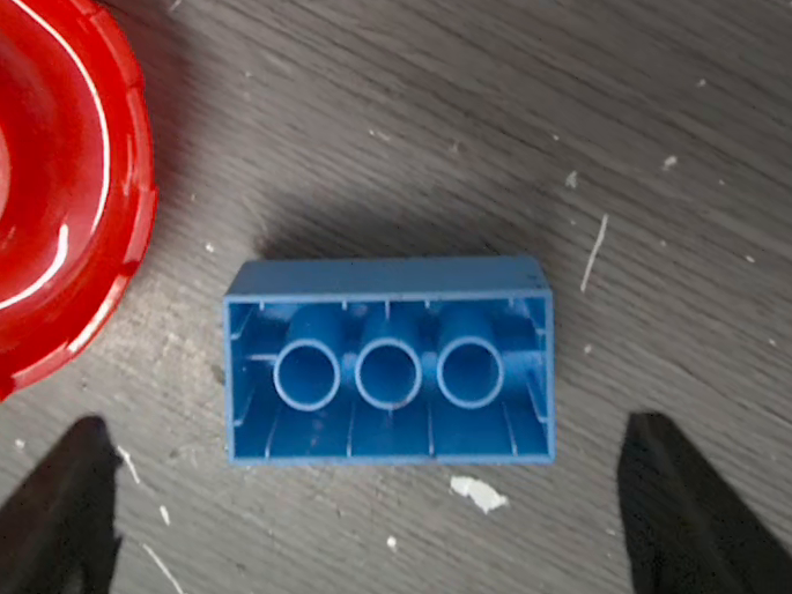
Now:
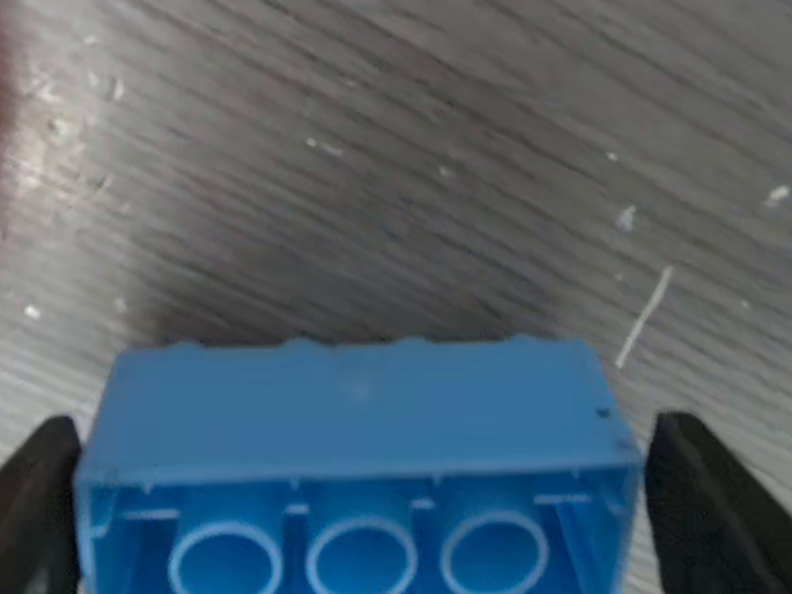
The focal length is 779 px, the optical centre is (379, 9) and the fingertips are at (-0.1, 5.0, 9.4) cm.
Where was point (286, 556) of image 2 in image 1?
[342, 366]
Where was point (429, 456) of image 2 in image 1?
[425, 290]
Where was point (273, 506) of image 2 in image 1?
[335, 328]
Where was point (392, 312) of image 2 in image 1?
[425, 247]
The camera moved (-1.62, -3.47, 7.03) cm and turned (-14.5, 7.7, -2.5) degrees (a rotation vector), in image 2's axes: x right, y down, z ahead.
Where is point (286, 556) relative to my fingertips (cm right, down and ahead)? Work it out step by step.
Same point in image 1: (342, 366)
Lens distortion: small
Without the rotation = (342, 366) rotated by (14.5, -7.7, 2.5) degrees = (232, 148)
Disparity in y = 148 - 556 = -408 px
Pixels from centre = 148 - 9 = 139 px
Depth = (focal length * move down - pixels from centre * move ahead) / disparity = (779 * (-3.47) - 139 * 7.03) / (-408) = (-2703.13 - 977.17) / (-408) = -3680.3 / (-408) = 9.0 cm
Right of the camera: about -1.1 cm
Down from the camera: about 5.9 cm
From the fingertips = (right, down, depth) - fingertips = (-1.1, 5.9, 9.0) - (-0.1, 5.0, 9.4) = (-1.0, 0.9, -0.4) cm
Would the fingertips close on that exact spot? yes
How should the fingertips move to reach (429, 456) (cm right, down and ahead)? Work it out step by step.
Same point in image 1: (425, 290)
Lens distortion: small
Without the rotation = (425, 290) rotated by (14.5, -7.7, 2.5) degrees = (312, 81)
Disparity in y = 81 - 456 = -375 px
Pixels from centre = 81 - 9 = 72 px
Depth = (focal length * move down - pixels from centre * move ahead) / disparity = (779 * (-3.47) - 72 * 7.03) / (-375) = (-2703.13 - 506.16) / (-375) = -3209.29 / (-375) = 8.6 cm
Right of the camera: about 0.6 cm
Down from the camera: about 4.6 cm
From the fingertips = (right, down, depth) - fingertips = (0.6, 4.6, 8.6) - (-0.1, 5.0, 9.4) = (0.7, -0.4, -0.8) cm
Would the fingertips close on that exact spot? yes
